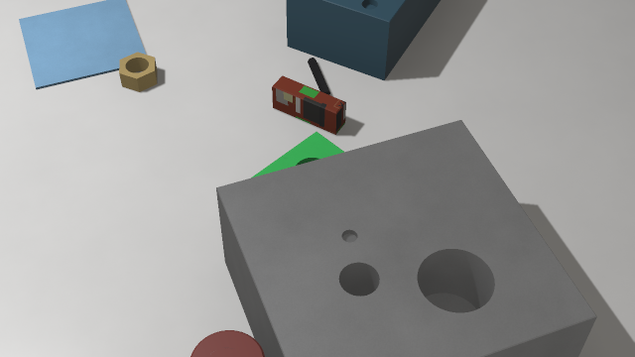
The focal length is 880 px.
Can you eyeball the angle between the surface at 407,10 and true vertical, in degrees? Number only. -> 0
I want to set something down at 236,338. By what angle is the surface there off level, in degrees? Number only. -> 0
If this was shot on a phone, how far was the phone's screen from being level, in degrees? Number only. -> 41
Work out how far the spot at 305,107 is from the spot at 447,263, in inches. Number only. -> 7
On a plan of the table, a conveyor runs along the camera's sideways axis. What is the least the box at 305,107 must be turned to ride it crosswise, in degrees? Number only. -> 60
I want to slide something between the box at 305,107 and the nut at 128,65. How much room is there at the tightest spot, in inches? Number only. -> 4
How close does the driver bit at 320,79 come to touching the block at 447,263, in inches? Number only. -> 5
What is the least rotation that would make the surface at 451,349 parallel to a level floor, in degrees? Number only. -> 0
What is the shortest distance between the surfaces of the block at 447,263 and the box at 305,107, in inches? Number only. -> 3
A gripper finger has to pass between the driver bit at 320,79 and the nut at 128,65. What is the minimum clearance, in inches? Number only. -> 4
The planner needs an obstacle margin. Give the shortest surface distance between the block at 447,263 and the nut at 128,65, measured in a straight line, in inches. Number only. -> 7
